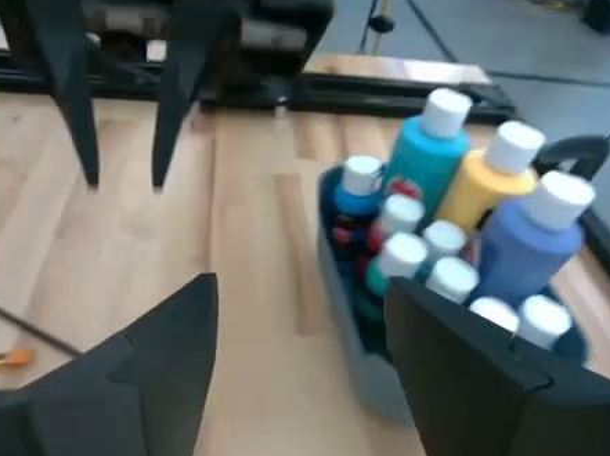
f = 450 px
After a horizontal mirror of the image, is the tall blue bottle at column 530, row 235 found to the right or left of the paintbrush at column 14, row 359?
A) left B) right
A
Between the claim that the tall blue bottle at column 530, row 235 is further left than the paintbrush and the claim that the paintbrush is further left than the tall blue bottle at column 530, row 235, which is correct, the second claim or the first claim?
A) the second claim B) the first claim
A
